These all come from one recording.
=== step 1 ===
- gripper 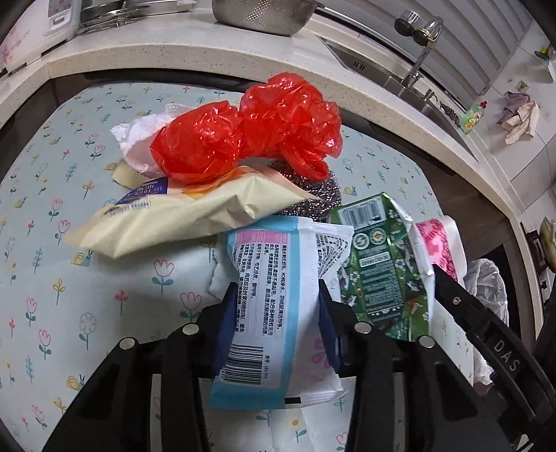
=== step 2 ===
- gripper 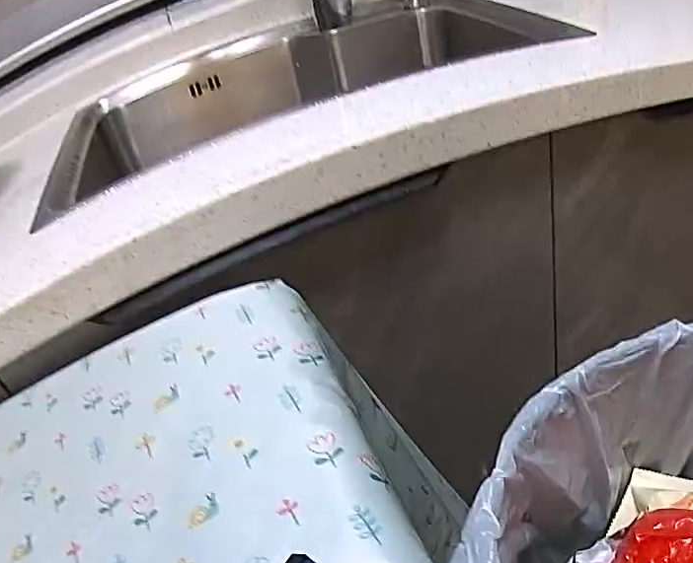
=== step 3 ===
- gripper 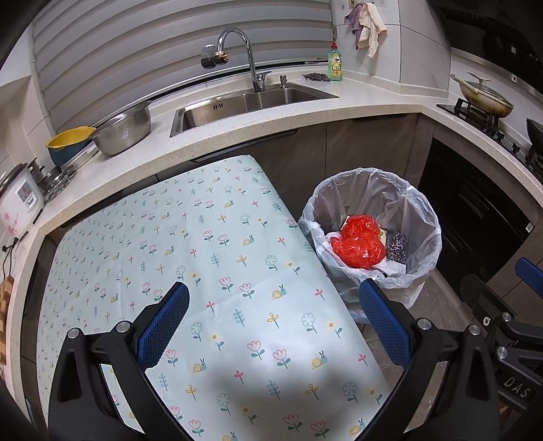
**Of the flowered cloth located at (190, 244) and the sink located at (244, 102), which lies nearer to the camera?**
the flowered cloth

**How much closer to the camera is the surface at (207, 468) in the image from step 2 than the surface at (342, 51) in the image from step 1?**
25.7 centimeters

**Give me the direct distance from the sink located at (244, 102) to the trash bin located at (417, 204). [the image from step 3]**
84.5 centimeters

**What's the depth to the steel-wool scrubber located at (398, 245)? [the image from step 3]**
37.7 centimeters

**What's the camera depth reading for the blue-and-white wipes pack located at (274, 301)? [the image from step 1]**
10.8 centimeters

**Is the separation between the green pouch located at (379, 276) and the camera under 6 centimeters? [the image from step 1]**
no

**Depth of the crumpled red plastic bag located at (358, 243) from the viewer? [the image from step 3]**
27.7 centimeters

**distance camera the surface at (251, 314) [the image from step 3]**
23.1 centimeters

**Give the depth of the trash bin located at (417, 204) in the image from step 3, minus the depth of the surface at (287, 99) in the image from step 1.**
20.3 centimeters

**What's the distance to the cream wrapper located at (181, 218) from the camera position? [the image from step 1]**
10.2 centimeters

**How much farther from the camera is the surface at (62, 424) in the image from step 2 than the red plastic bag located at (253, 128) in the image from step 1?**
25.4 centimeters

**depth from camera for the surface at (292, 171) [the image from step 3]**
64.1 centimeters

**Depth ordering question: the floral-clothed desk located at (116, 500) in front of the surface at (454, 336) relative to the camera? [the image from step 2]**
yes

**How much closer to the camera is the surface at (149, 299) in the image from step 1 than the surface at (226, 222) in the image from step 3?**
21.7 centimeters

